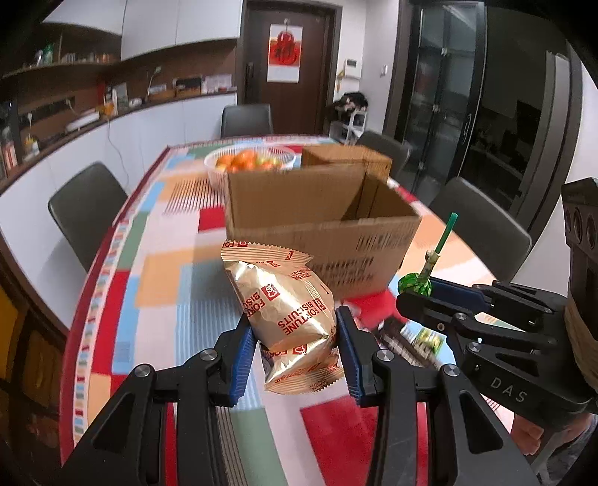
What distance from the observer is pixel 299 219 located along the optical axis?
0.381m

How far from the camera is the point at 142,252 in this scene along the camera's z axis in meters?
0.378

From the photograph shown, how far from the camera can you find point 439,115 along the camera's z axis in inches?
46.56

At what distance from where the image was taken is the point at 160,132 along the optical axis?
4.815 ft

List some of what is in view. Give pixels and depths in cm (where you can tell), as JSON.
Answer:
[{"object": "lollipop", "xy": [415, 284], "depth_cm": 15.0}, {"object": "open cardboard box", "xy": [321, 221]}]

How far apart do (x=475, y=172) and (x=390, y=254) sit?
3.328m

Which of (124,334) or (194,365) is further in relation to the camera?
(124,334)

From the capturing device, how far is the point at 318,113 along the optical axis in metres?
2.157

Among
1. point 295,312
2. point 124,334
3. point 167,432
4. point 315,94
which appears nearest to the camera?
point 295,312

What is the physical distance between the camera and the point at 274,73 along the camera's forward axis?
1.756 metres

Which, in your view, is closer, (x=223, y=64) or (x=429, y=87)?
(x=429, y=87)

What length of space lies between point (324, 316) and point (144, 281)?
1.156 ft

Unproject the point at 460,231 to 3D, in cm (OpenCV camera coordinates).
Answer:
(50.1, -7.1, 56.9)

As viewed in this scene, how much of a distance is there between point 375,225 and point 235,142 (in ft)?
3.161

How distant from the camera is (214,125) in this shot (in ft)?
5.204

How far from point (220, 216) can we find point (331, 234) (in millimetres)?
329

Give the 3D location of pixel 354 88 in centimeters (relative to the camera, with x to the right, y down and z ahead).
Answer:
(60.1, -172.2, 188.2)

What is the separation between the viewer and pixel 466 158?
1101 millimetres
